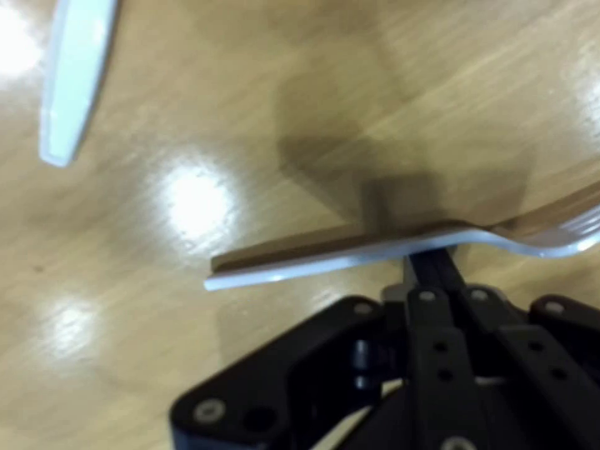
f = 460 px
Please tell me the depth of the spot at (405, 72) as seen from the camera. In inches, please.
5.2 inches.
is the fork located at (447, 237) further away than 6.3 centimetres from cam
Yes.
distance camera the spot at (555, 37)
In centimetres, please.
12.8 centimetres.
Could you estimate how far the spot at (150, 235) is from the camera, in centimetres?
15.8 centimetres.
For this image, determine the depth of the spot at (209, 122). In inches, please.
5.5 inches.
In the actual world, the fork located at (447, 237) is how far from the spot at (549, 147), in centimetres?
4.5 centimetres.
